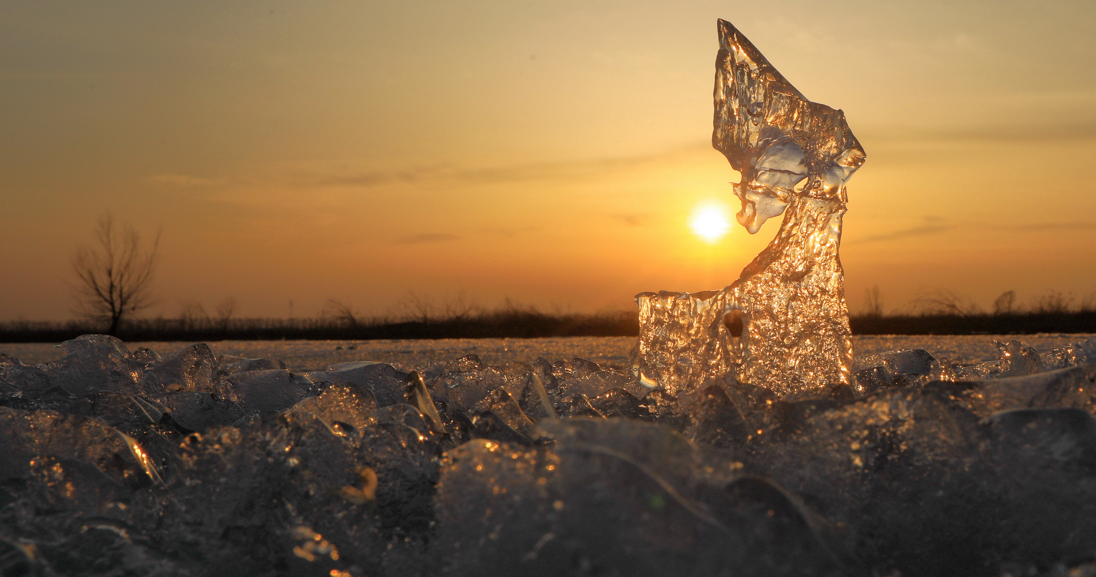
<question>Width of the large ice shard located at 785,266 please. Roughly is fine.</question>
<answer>0.17 m</answer>
